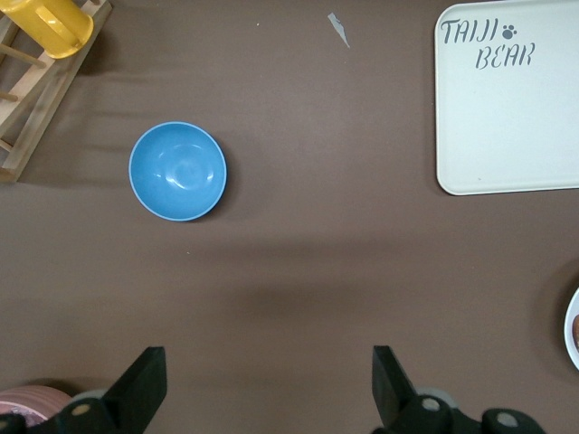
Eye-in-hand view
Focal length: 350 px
The z-distance from the camera to pixel <454, 174> is 516 millimeters.
The z-distance from the camera to pixel <383, 217> is 528 millimeters.
The z-distance from the camera to pixel <225, 46> is 502 millimeters.
